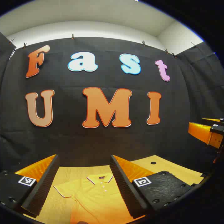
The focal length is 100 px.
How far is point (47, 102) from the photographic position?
611 millimetres

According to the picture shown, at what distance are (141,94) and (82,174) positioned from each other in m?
0.868

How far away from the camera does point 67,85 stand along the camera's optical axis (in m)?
0.668

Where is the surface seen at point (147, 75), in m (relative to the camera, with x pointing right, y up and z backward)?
(0.373, 0.399, -0.891)

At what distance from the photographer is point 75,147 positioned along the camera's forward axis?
65.9 centimetres

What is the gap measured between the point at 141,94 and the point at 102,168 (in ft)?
2.513

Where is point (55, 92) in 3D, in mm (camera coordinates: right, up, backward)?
(-410, 172, -634)

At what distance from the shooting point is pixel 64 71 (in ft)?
2.203

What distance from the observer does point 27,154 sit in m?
0.509

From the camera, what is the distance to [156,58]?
0.983m

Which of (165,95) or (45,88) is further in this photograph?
(165,95)

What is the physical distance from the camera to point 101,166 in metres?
0.709

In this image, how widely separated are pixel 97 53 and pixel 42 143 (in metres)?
1.002

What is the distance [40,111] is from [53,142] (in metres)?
0.287

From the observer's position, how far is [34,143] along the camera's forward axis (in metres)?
0.556

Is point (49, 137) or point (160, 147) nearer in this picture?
point (49, 137)

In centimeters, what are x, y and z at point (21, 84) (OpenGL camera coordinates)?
(-74.8, 28.7, -55.8)

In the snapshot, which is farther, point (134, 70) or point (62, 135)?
point (134, 70)

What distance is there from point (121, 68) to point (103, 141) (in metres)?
0.713

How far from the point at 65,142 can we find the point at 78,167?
10.45 inches

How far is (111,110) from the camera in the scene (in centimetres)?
73.3
